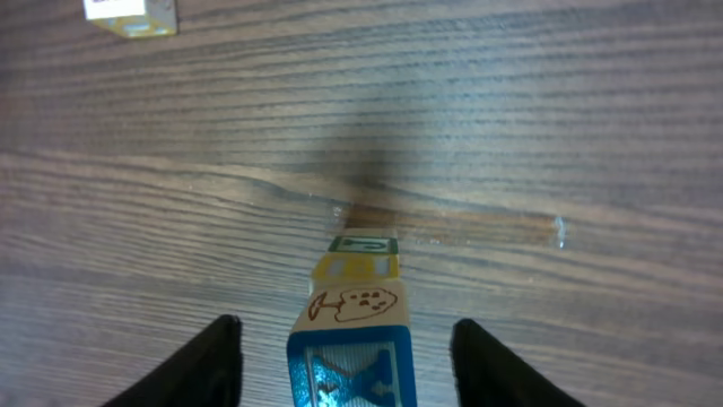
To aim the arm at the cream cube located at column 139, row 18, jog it 10.9 cm to the left and 7.9 cm up.
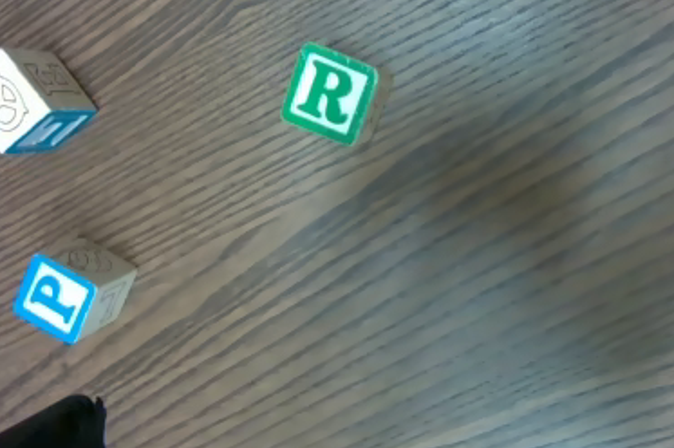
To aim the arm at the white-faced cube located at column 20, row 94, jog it 15.2 cm to the left and 2.1 cm up.
